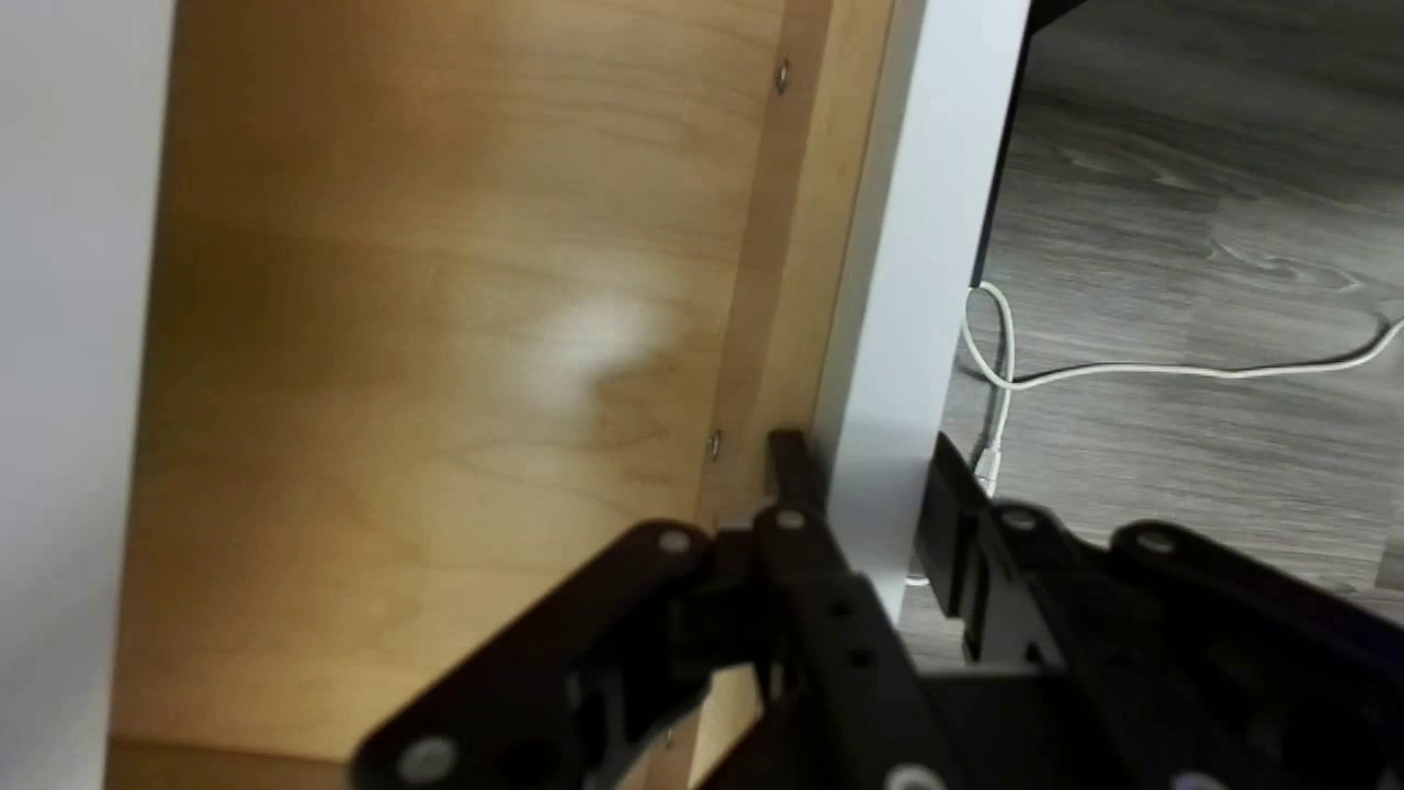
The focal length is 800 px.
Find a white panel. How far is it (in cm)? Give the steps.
Pixel: (916, 252)
Edge pixels: (840, 287), (963, 312)
Size in pixels = sqrt((963 - 840)**2 + (312 - 287)**2) = 126 px
True size ~ 2.3 cm
Depth = focal length * true size / size in pixels = 800 * 2.3 / 126 = 14.6 cm
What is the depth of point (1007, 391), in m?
1.01
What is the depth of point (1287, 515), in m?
1.08
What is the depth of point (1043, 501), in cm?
104.3
